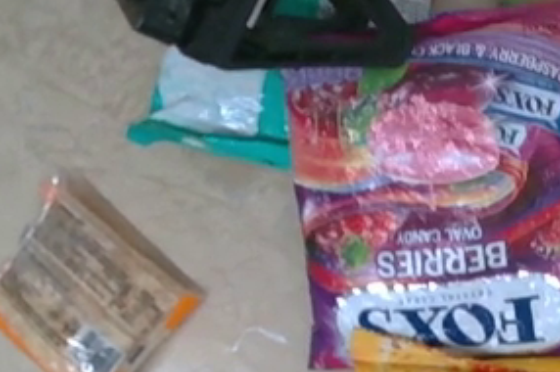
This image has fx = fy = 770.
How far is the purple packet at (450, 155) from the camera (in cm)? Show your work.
Actual size ≈ 13.4 cm
Opposite edges: (439, 16), (467, 349)
Apparent size = √((467 − 439)² + (349 − 16)²) = 334 px
Depth = focal length × actual size ÷ apparent size = 770 × 13.4 ÷ 334 = 30.9 cm
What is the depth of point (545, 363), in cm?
30.5
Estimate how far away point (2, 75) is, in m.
0.405
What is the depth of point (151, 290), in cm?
35.9
